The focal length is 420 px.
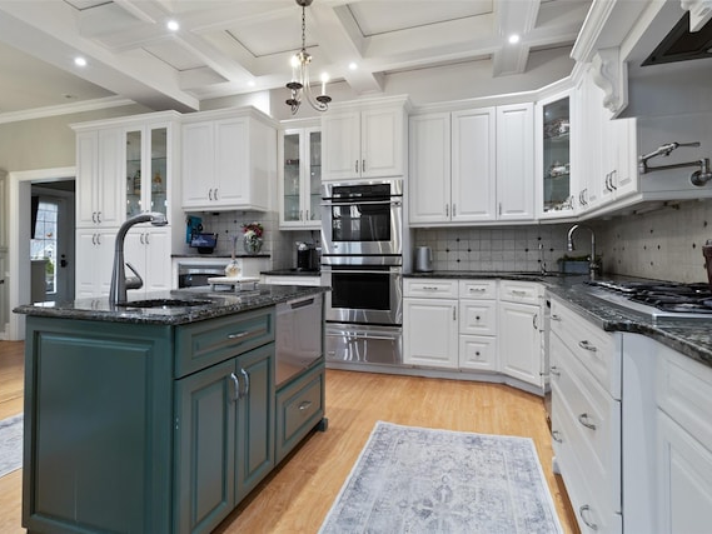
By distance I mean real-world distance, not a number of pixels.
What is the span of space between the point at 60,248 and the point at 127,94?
14.0ft

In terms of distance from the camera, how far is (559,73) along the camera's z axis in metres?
3.75

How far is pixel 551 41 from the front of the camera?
333 centimetres

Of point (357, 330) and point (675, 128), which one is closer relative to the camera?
point (675, 128)

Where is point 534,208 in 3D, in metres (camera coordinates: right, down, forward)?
(1.52, -0.50, 3.58)

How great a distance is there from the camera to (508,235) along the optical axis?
3.99 meters

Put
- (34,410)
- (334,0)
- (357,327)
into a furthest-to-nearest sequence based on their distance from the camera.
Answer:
(357,327) > (334,0) > (34,410)

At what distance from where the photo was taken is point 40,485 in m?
1.50

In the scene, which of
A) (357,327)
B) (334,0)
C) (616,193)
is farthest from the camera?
(357,327)

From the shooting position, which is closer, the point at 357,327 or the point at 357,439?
the point at 357,439

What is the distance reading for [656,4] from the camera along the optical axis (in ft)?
4.81

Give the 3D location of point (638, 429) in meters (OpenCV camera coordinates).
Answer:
(0.73, 0.42, 1.09)

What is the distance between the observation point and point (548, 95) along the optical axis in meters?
3.42

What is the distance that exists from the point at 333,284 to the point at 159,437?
103 inches

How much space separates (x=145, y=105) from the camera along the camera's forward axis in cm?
459

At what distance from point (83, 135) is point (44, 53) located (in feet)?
4.04

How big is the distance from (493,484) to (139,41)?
3915mm

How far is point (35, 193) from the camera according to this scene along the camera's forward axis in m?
6.60

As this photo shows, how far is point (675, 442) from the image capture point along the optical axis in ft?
3.14

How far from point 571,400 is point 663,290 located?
1.84 ft

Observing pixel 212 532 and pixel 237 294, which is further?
pixel 237 294

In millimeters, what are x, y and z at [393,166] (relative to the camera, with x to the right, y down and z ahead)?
(334, -893, 3752)

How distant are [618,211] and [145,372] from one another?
278cm
